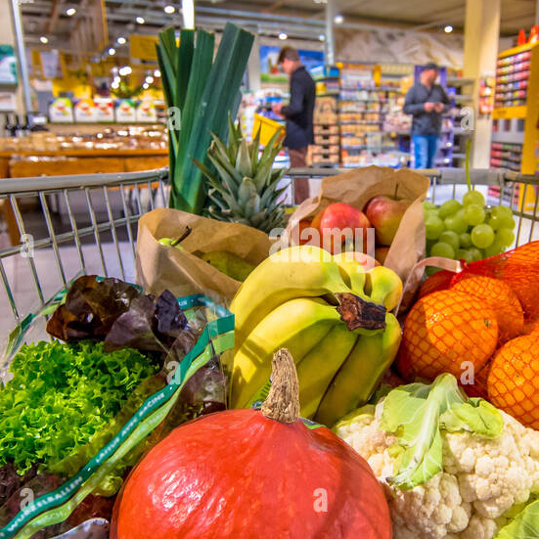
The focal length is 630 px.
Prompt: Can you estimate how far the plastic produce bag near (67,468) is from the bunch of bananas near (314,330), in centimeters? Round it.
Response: Looks like 21 cm.

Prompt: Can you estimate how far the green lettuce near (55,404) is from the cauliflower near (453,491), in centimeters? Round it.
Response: Looks like 31 cm.

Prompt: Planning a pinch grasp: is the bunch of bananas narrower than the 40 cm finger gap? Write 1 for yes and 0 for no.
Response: 1

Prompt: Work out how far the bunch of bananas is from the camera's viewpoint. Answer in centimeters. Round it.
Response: About 53 cm.

